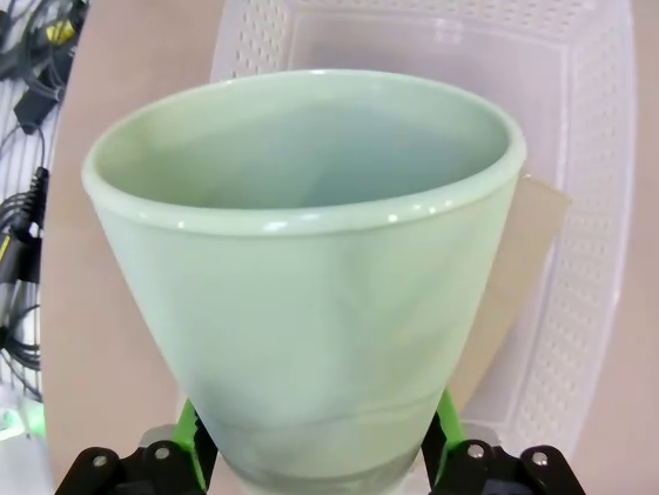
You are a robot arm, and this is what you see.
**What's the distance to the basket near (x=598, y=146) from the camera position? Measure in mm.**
206 mm

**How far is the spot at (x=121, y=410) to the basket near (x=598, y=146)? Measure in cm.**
38.1 cm

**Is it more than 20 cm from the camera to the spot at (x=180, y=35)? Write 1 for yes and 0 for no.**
1

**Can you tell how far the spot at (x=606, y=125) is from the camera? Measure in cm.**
19.2 cm

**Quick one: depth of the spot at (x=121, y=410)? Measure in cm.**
29.5 cm

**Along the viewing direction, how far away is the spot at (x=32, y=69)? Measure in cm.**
43.6 cm

